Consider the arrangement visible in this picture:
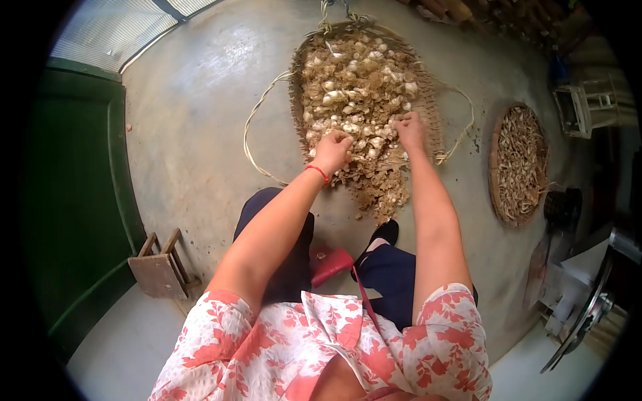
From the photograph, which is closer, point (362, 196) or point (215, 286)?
point (215, 286)

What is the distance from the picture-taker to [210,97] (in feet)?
1.751

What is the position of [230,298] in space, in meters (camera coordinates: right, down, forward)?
(-0.109, 0.116, 0.209)

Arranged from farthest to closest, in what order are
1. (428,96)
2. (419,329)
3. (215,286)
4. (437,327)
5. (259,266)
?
(428,96) > (259,266) > (215,286) > (419,329) > (437,327)

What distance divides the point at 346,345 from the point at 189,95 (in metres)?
0.781

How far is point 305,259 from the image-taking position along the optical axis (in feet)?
1.364

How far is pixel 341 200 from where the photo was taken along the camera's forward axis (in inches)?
24.94

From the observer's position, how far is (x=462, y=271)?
234mm

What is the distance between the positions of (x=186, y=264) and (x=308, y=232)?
1.803 feet

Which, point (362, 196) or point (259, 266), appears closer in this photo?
point (259, 266)

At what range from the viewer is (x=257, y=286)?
0.880 feet

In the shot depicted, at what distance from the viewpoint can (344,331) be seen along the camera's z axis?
221 millimetres

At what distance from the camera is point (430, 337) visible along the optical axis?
0.168 meters

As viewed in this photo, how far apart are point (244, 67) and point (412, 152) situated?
0.551 meters

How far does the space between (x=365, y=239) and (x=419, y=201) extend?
333 mm

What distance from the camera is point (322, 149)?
0.384m

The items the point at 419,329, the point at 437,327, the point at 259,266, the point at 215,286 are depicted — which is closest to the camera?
the point at 437,327

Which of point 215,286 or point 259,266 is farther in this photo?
point 259,266

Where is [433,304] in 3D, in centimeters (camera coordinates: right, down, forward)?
(14.3, 13.4, 21.2)

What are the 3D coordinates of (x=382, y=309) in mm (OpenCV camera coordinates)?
(142, 259, 426)

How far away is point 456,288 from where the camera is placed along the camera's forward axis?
20.9 centimetres

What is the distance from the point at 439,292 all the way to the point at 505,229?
829mm

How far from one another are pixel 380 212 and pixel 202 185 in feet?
1.908
